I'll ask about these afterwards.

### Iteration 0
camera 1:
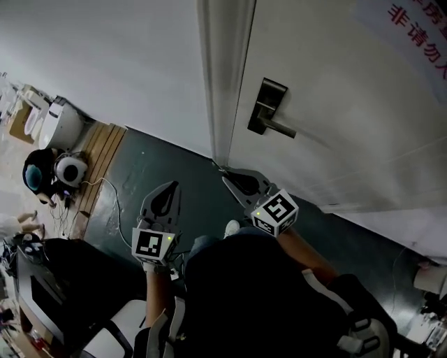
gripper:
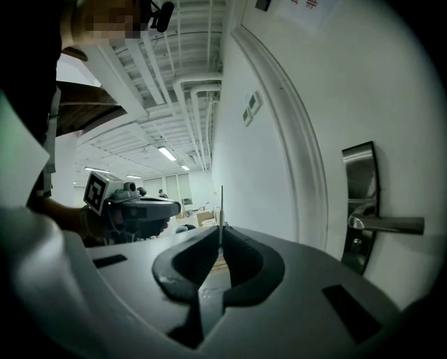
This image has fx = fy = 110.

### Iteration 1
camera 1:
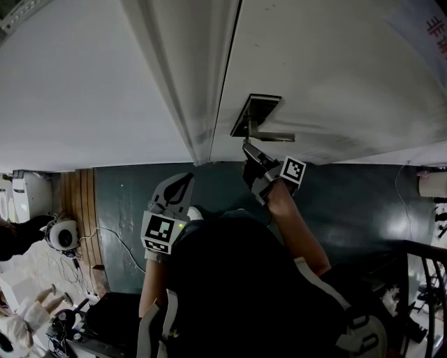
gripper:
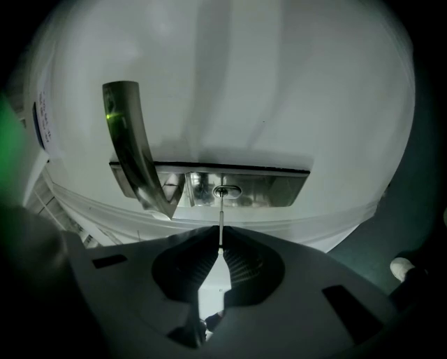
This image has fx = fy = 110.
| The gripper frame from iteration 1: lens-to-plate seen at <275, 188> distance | 0.148 metres. |
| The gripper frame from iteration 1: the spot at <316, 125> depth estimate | 0.105 metres. |
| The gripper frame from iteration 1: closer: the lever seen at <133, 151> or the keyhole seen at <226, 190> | The lever. |
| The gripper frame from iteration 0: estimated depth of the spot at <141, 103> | 1.141 metres. |
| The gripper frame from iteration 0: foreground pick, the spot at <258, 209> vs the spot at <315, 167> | The spot at <315, 167>. |
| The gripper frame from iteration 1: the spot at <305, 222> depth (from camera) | 0.218 metres. |
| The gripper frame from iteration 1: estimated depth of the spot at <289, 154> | 0.128 metres. |
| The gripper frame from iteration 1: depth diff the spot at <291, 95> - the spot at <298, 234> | -0.135 metres. |
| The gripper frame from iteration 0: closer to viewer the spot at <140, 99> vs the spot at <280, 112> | The spot at <280, 112>. |
